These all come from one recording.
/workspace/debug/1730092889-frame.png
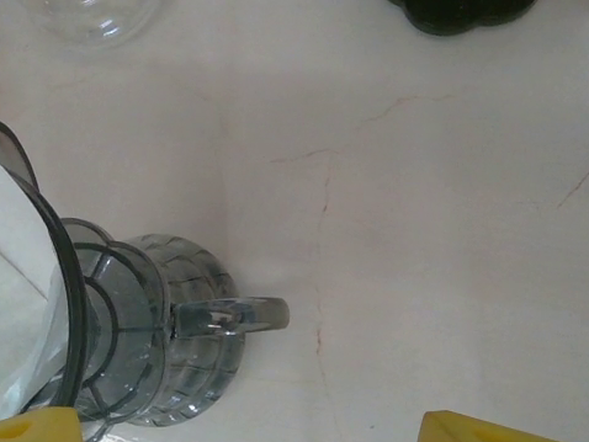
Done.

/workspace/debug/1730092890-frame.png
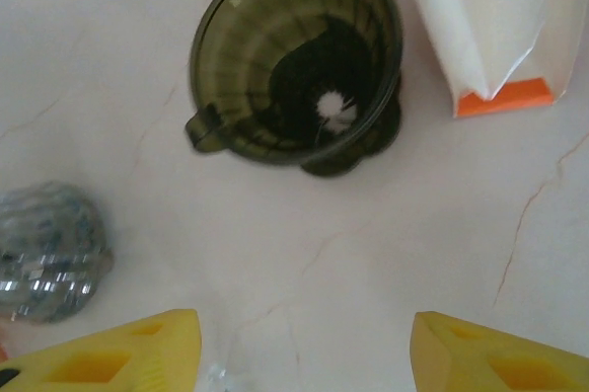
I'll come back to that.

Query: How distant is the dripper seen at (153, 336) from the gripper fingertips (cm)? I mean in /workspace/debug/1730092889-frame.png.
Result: 11.0
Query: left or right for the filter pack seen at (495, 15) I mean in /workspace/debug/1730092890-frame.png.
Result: right
